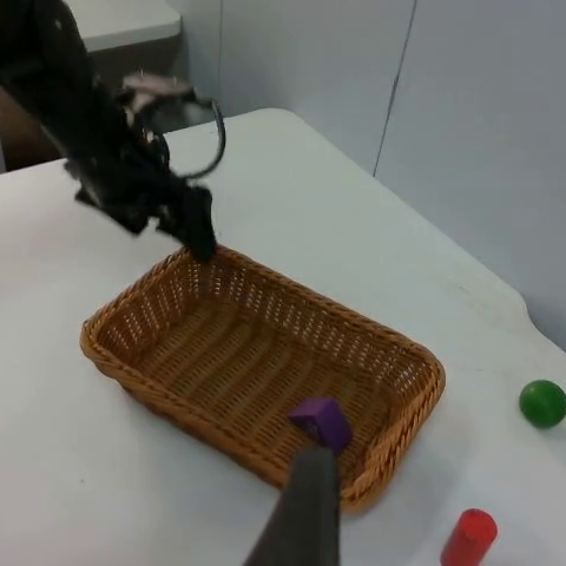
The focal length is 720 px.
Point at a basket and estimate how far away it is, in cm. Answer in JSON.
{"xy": [221, 344], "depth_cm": 72.4}
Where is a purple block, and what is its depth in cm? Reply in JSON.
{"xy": [317, 418], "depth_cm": 63.1}
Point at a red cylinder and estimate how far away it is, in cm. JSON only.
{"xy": [475, 531], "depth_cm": 54.6}
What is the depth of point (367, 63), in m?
0.948
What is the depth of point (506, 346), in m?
0.785
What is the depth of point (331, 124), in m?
1.046
